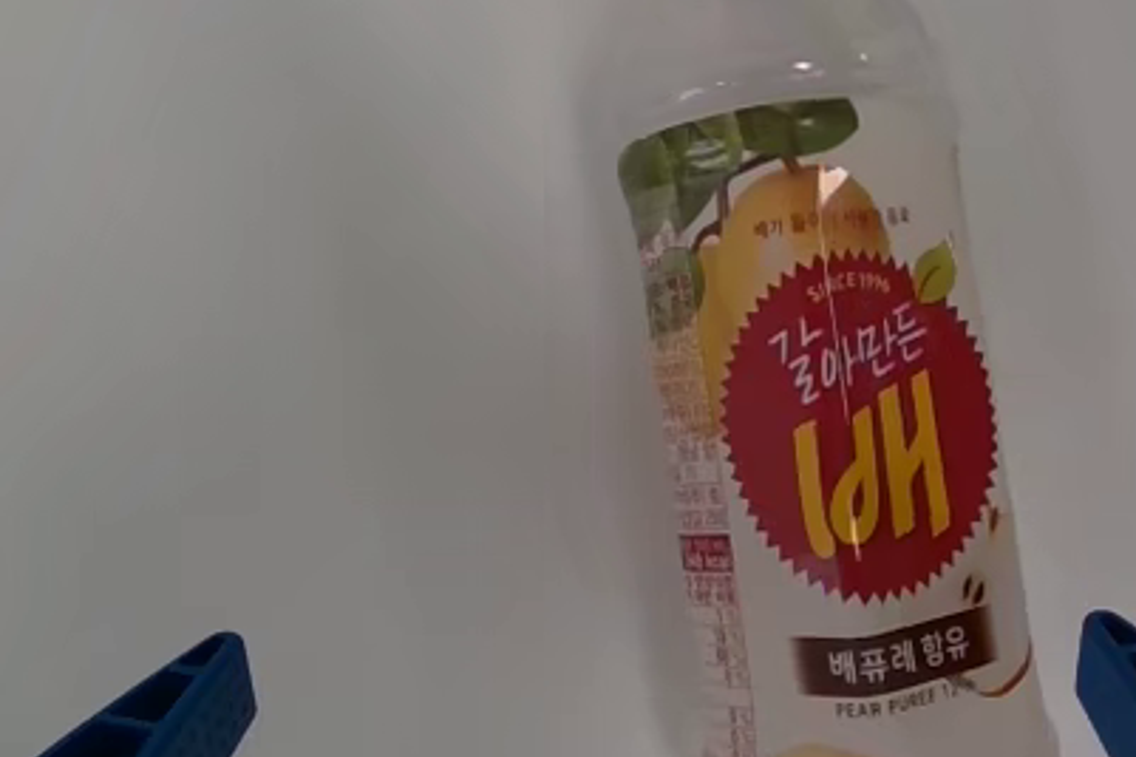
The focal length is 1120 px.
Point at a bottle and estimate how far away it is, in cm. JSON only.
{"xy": [791, 174], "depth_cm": 18.7}
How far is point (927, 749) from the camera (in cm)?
18.6
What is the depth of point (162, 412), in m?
0.245
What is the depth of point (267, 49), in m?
0.253
